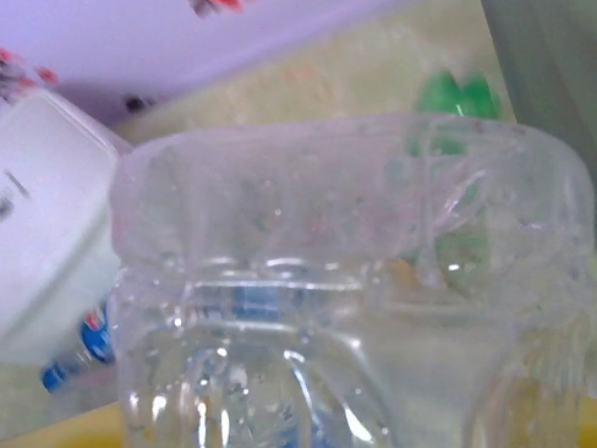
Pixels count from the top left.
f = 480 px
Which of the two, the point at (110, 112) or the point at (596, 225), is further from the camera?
point at (110, 112)
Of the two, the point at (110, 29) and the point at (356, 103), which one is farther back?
point at (110, 29)
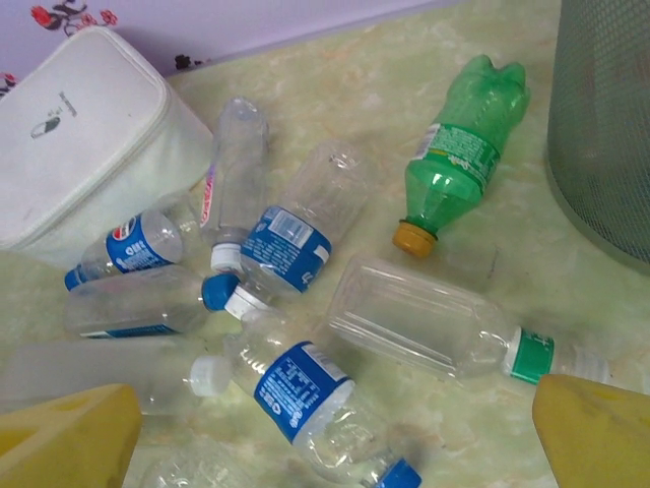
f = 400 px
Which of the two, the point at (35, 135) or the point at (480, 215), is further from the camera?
point at (35, 135)
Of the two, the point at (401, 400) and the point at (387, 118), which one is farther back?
point at (387, 118)
